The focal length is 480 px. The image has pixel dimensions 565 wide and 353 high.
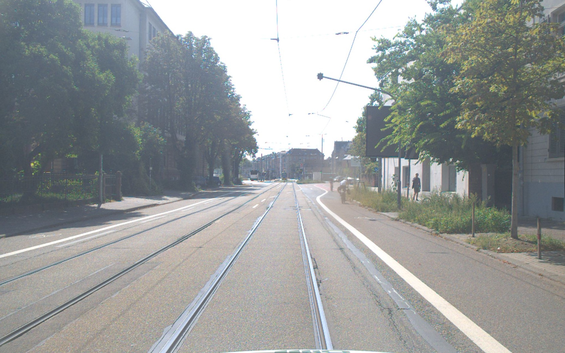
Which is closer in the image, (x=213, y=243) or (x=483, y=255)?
(x=483, y=255)

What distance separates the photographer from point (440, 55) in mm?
10693

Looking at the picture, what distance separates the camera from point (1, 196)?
17.7 m

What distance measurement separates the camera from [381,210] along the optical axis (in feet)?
76.6

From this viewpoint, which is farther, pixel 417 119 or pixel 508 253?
pixel 417 119

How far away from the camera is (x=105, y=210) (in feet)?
72.2

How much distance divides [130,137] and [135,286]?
1864 centimetres

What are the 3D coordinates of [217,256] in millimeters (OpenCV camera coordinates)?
(-1368, 1553, 9278)

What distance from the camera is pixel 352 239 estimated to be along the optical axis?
11.9m

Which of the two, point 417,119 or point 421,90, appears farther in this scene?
point 417,119

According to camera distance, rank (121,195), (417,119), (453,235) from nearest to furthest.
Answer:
(453,235)
(417,119)
(121,195)

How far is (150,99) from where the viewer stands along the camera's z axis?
4670 cm

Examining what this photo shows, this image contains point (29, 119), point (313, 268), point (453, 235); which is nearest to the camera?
point (313, 268)

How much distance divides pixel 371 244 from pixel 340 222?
5.43 meters

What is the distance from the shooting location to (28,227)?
15163mm

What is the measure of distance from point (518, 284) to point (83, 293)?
634cm

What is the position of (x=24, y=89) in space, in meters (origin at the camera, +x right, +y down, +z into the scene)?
(-10.15, -3.09, 18.37)

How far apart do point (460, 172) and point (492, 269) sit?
78.6 ft

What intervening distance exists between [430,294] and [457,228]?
26.9 ft

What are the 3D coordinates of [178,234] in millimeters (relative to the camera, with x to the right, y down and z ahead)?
(-2912, 1563, 12718)

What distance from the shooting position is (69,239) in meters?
12.2

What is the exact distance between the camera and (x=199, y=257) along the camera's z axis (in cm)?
905

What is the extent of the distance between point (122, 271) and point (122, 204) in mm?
19506
